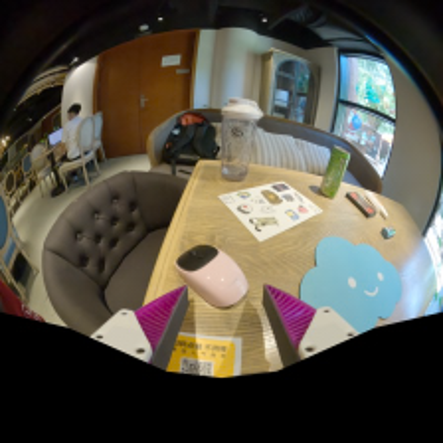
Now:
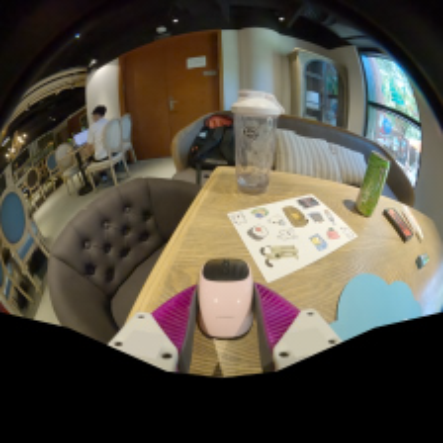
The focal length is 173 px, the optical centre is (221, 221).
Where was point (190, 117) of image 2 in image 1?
[160, 115]
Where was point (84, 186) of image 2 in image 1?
[56, 187]
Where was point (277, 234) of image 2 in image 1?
[260, 209]
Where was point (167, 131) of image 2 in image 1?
[136, 129]
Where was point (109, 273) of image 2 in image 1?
[101, 264]
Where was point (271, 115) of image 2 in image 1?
[254, 119]
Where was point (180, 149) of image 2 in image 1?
[155, 145]
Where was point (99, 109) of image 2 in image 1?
[75, 107]
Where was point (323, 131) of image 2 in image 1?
[291, 128]
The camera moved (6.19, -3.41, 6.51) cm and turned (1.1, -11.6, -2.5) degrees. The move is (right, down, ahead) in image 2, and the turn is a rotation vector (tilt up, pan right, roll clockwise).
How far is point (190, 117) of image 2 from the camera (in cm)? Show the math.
Same point in image 1: (160, 115)
Lens distortion: too large to triangulate
Estimated depth: about 251.2 cm
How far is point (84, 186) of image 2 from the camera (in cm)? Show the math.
Same point in image 1: (56, 187)
Lens distortion: too large to triangulate
Estimated depth: about 215.5 cm
